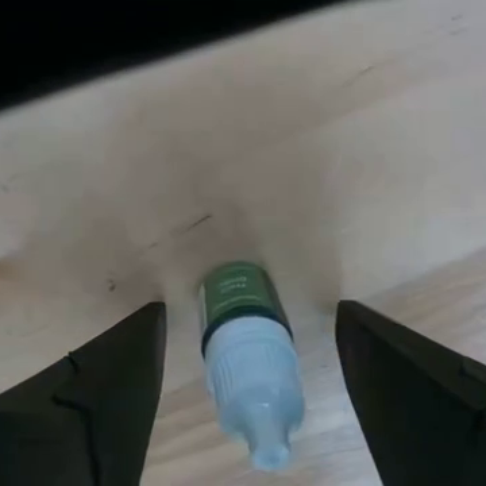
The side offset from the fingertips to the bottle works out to 0.4 centimetres left.
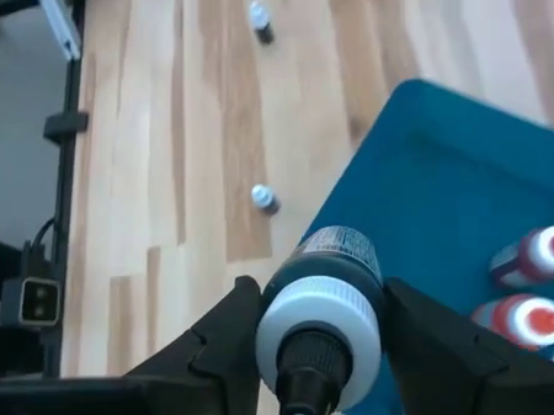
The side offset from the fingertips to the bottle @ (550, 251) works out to 15.1 centimetres right.
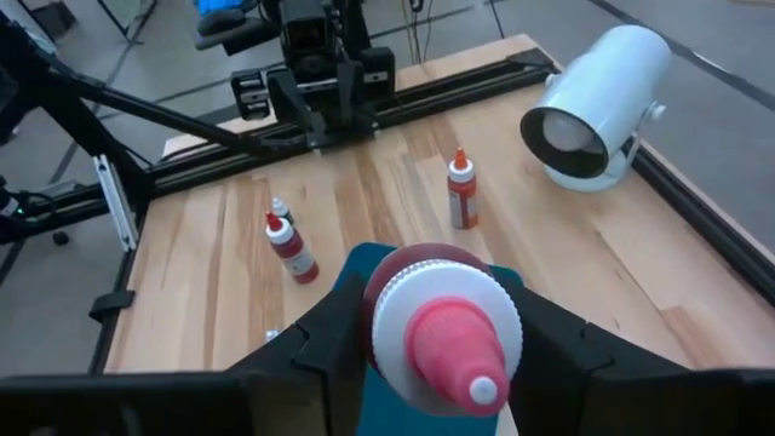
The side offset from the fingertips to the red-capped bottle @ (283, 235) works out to 13.0 centimetres left.
